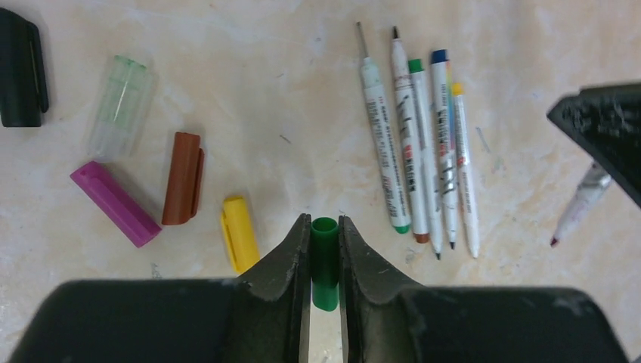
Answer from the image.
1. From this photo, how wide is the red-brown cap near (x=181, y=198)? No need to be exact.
14 mm
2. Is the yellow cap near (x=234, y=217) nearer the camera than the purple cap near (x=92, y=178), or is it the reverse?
the purple cap
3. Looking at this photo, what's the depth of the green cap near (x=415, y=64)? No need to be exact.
195 mm
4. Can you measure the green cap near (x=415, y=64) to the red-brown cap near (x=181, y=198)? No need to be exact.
150 mm
